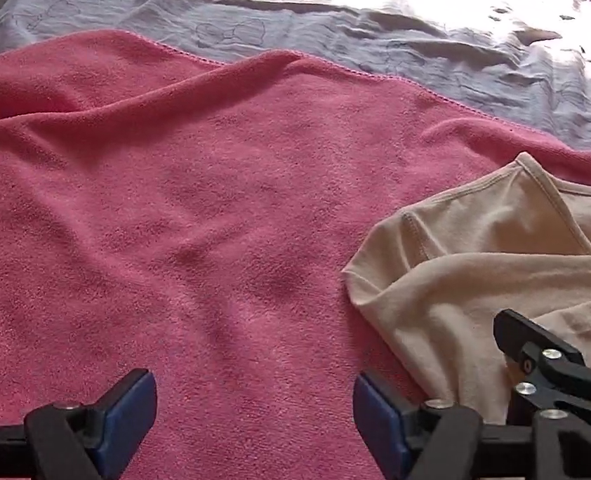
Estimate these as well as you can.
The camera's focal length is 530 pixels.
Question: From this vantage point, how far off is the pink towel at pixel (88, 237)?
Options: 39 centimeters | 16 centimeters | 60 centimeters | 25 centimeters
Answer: 25 centimeters

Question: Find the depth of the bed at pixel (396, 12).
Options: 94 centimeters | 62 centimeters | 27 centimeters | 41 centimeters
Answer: 41 centimeters

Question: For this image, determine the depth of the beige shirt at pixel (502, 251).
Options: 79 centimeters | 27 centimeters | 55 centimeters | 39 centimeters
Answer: 27 centimeters

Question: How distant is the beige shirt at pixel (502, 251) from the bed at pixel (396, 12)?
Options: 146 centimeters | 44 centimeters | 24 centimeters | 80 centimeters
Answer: 24 centimeters

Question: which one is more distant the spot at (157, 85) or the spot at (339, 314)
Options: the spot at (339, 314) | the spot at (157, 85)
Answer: the spot at (157, 85)

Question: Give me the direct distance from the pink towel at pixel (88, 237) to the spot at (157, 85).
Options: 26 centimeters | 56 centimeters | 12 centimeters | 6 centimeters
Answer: 12 centimeters

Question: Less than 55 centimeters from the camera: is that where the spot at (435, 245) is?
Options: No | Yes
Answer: Yes

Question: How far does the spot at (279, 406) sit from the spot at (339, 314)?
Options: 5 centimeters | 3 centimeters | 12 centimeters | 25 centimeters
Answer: 5 centimeters

